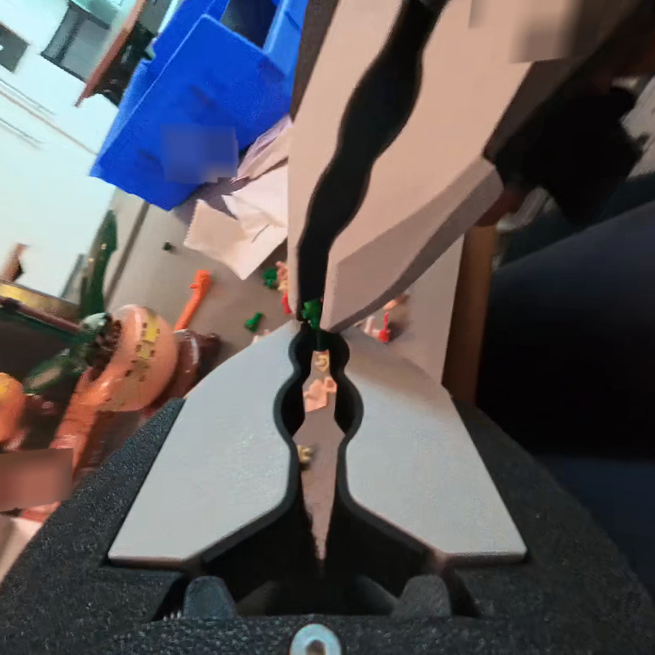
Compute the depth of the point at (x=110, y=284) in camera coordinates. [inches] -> About 26.2 in
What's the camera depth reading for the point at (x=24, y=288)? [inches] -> About 15.0 in
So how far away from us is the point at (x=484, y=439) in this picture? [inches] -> About 3.3 in
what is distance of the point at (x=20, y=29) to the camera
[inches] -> About 174.3 in
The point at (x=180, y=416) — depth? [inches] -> About 3.5 in
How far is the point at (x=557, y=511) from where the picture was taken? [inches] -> About 2.7 in
